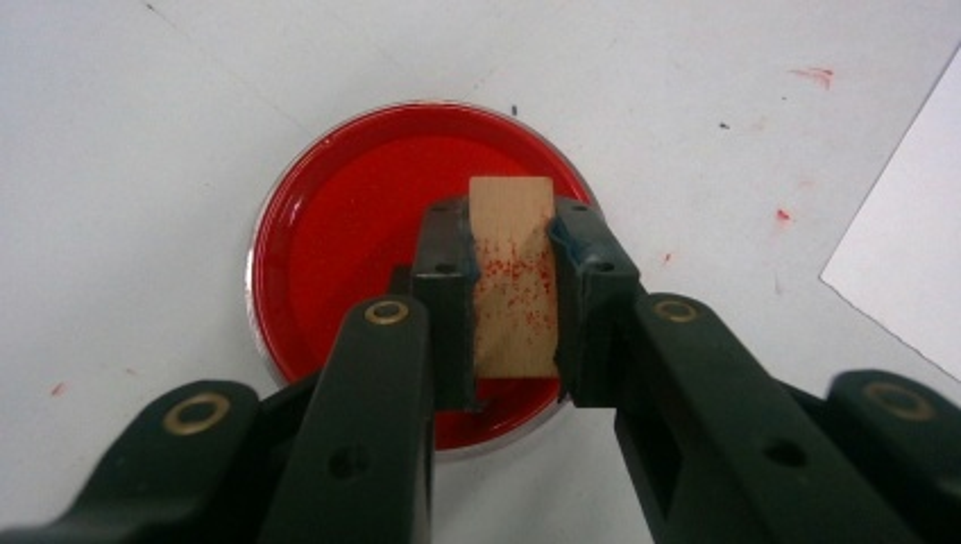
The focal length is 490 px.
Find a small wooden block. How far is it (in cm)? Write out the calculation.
Position in the image: (511, 200)
Endpoints: (511, 177), (516, 376)
Size in pixels = √((516 − 511)² + (376 − 177)²) = 199 px
Physical size ≈ 3.8 cm
Distance = focal length × physical size ÷ size in pixels = 490 × 3.8 ÷ 199 = 9.4 cm
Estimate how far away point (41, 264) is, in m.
0.113
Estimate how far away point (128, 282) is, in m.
0.114
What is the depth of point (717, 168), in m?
0.127
